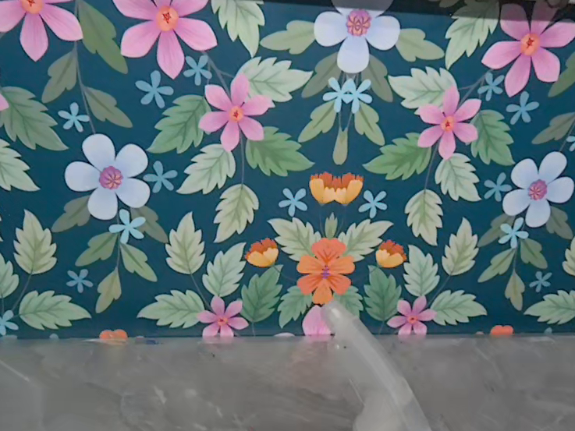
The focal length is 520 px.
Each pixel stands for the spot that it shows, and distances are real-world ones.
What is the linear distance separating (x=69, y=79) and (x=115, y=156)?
0.09 meters

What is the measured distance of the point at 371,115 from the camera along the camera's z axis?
0.58 meters

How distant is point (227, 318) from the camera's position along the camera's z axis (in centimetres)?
65.3

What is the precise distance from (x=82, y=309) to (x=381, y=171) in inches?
15.10

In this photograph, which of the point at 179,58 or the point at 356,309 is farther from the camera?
the point at 356,309

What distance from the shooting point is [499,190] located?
25.08 inches

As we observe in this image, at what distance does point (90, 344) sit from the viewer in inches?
23.10

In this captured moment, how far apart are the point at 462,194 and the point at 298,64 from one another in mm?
250

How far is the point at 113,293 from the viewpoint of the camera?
0.61 meters

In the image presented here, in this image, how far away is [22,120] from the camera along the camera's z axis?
524 millimetres

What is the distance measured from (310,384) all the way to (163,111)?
31.7cm

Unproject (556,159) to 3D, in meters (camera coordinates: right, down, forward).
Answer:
(0.318, -0.063, 0.631)

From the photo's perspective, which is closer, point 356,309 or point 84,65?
point 84,65

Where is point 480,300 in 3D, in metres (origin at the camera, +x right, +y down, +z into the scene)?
(0.253, 0.105, 0.698)

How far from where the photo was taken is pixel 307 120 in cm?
56.9

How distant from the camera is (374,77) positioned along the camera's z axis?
1.843 ft

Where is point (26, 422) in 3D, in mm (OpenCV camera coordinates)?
(-245, 181, 484)

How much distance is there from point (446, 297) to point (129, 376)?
40.4cm

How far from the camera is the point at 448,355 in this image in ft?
2.13

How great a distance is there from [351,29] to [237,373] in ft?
1.20
